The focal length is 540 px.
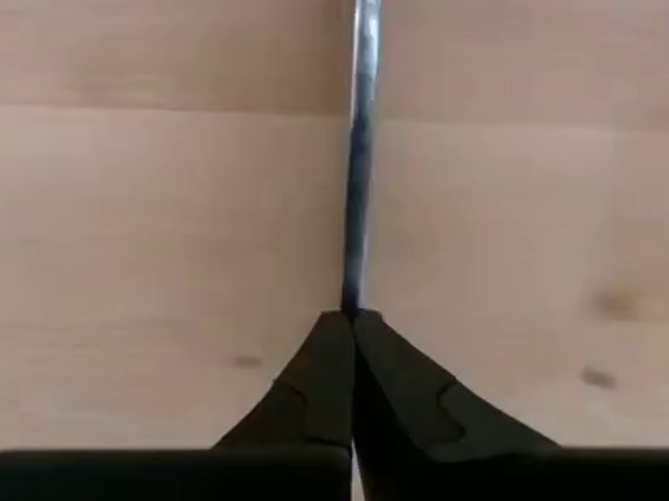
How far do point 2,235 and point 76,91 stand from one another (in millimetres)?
34

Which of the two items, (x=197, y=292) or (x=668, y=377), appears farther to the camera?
(x=668, y=377)

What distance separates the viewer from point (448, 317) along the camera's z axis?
13.2 cm

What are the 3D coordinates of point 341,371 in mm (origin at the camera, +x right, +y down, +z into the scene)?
(1, 17, 79)

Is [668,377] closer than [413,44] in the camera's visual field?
No

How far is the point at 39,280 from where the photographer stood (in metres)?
0.111

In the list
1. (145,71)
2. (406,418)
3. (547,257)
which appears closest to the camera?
(406,418)

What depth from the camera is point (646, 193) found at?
0.133 m

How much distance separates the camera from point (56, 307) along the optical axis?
113 millimetres

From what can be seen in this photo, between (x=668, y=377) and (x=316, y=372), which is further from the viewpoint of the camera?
(x=668, y=377)

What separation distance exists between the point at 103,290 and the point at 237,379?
0.037 m

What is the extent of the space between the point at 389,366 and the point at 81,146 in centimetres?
7.4

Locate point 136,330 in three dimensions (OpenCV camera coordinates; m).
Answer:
(-0.044, 0.018, 0.118)

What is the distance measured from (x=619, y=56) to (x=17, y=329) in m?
0.144

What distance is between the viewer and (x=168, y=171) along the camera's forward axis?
11.0cm

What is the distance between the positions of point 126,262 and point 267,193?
0.034 metres

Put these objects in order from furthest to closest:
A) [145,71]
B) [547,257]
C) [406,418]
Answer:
[547,257] > [145,71] > [406,418]

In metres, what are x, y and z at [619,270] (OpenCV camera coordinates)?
(0.069, 0.005, 0.138)

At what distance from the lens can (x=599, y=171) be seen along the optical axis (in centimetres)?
12.9

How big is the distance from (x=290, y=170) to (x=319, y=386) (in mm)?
55

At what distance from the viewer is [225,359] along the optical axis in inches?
4.90

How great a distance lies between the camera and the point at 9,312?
0.112m

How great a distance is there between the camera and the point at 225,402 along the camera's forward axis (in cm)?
12.8
